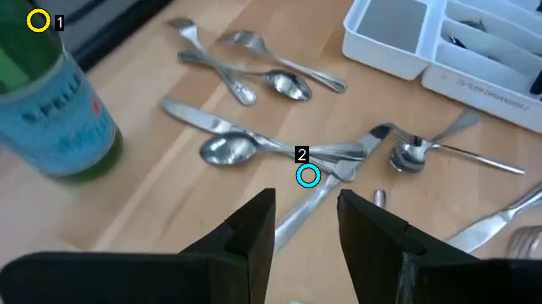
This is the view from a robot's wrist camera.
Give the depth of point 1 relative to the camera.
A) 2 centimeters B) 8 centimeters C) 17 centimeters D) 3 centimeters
C
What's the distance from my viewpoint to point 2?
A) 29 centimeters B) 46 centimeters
A
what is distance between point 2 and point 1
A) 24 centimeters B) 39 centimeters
A
